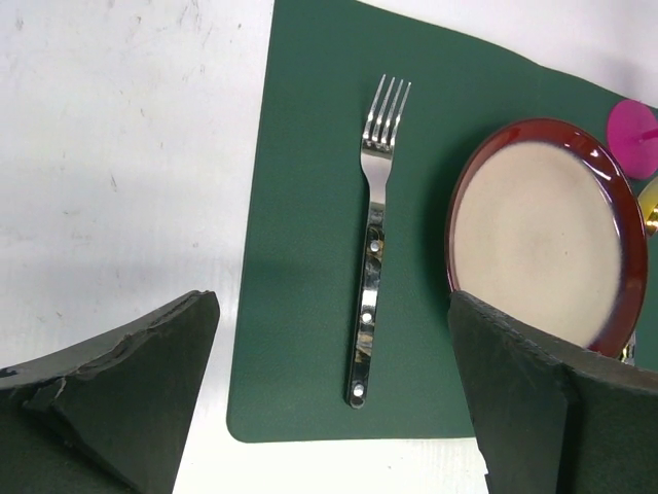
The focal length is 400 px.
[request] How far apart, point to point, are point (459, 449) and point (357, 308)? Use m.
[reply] 0.133
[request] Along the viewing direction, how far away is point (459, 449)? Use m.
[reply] 0.288
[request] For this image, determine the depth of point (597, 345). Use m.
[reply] 0.317
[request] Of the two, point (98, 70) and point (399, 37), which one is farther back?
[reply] point (399, 37)
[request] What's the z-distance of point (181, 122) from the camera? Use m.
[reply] 0.235
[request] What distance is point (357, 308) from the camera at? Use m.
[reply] 0.259
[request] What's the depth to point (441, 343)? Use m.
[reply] 0.285
